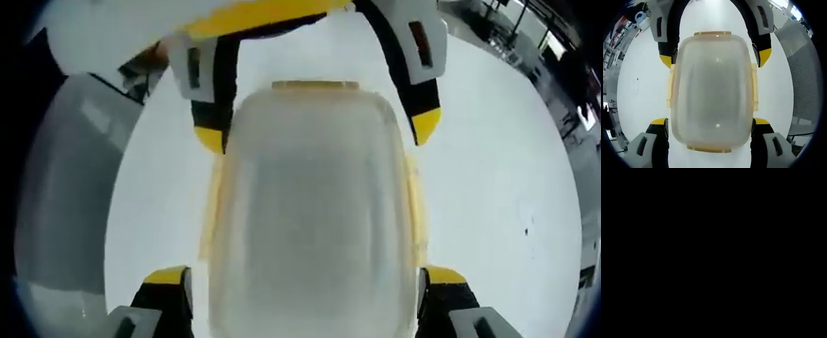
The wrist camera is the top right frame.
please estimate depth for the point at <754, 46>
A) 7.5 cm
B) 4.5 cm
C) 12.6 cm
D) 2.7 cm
A
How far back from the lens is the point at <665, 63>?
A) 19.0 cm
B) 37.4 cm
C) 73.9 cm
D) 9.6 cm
D
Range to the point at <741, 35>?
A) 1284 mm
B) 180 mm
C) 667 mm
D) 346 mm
B
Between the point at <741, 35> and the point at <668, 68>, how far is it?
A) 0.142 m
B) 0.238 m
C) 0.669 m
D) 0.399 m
B
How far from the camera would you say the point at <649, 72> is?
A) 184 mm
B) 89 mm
A
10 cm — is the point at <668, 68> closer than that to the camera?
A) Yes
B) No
B
